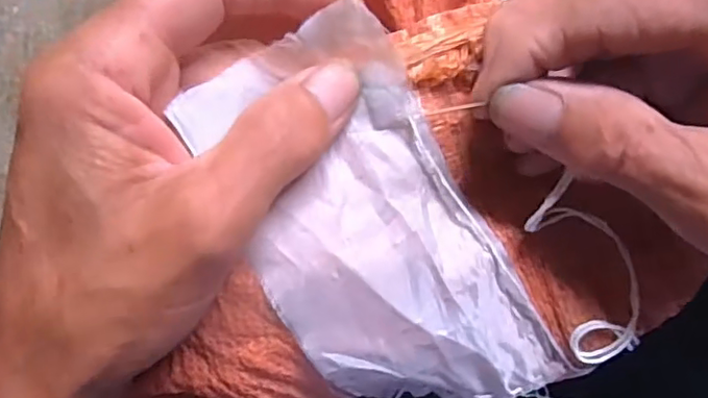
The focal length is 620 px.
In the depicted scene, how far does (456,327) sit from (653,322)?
0.067m

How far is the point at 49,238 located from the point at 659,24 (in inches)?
6.26

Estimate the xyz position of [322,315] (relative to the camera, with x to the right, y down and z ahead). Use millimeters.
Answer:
(-10, 36, 192)

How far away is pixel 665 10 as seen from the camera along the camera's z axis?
144 millimetres

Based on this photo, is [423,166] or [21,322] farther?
[423,166]

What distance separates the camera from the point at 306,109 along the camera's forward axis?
0.579 ft

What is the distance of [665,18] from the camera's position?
0.145 meters

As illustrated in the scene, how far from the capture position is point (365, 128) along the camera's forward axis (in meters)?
0.194

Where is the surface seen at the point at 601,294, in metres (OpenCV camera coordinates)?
(0.081, 0.031, 0.201)

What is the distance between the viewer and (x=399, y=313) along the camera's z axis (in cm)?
19.1

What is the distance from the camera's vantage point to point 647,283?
202 millimetres

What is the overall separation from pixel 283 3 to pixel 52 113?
0.227 ft

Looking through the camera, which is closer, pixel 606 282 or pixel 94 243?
pixel 94 243

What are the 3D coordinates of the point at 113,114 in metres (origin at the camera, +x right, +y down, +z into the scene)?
(-0.061, -0.022, 0.161)

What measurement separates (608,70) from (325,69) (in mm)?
92

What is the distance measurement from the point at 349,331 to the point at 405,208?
0.042m

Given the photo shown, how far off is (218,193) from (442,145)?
7.7 cm

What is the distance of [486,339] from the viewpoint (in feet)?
0.657

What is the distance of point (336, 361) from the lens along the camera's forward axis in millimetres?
196

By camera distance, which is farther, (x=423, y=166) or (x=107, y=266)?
(x=423, y=166)

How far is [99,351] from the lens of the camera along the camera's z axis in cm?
16.3
